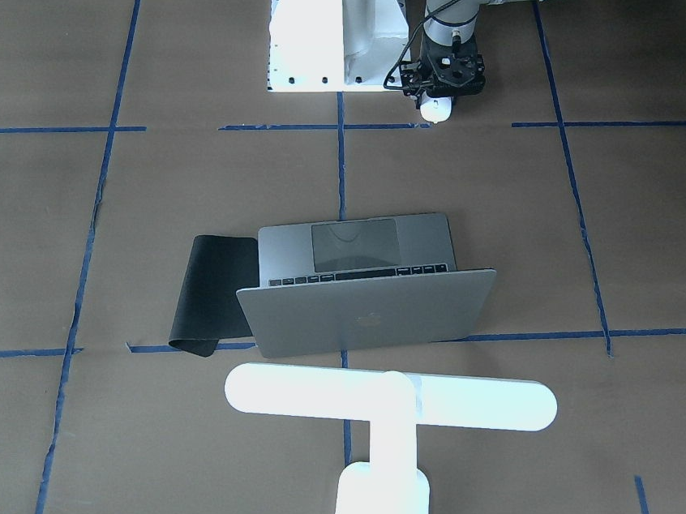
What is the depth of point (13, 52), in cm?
103.0
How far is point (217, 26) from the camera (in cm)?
108.0
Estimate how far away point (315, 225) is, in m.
0.91
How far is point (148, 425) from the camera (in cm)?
77.7
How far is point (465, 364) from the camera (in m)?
0.83
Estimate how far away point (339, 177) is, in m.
0.96
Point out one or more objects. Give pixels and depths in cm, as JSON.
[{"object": "grey laptop", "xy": [325, 289], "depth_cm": 65.0}, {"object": "black mouse pad", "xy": [209, 310], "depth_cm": 83.9}, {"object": "white desk lamp", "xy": [381, 511], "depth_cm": 42.3}]
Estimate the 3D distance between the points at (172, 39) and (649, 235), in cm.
93.6
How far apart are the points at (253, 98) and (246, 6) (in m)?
0.24
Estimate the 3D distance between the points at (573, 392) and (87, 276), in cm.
75.2
